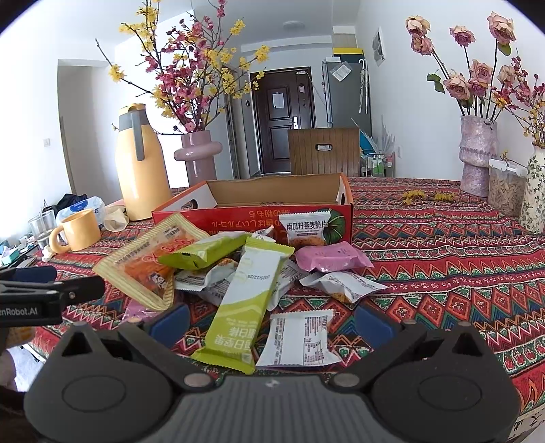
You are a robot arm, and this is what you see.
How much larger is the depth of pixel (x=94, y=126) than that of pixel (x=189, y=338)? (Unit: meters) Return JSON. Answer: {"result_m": 2.64}
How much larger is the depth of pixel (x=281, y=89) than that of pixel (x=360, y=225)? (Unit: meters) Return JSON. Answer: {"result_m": 3.79}
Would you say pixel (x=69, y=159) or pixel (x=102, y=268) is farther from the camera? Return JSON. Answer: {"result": "pixel (x=69, y=159)"}
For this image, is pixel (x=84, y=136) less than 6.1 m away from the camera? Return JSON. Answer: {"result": true}
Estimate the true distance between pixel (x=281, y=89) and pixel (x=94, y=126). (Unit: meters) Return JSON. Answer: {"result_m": 3.42}
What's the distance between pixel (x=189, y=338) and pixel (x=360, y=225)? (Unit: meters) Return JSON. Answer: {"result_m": 0.34}
